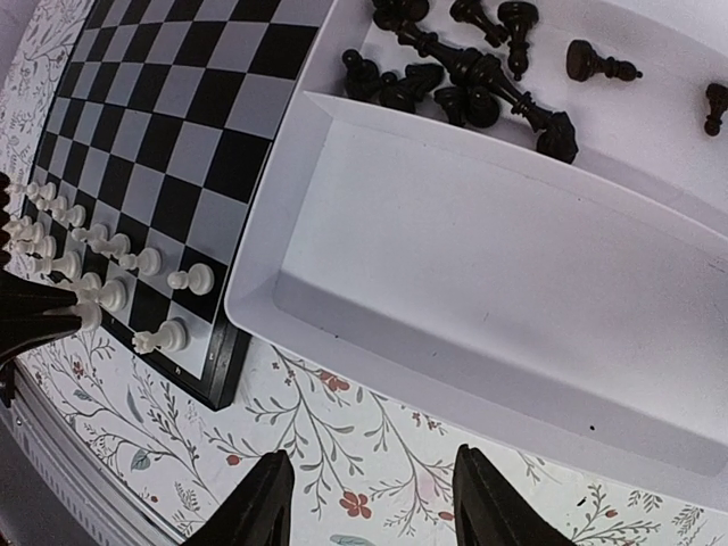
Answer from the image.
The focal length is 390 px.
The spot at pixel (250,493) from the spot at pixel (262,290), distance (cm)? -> ~11.8 cm
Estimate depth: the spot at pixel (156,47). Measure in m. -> ~0.200 m
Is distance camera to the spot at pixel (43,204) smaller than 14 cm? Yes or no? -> No
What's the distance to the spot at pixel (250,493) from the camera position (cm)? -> ~7.1 cm
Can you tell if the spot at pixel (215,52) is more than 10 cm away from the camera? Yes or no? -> Yes
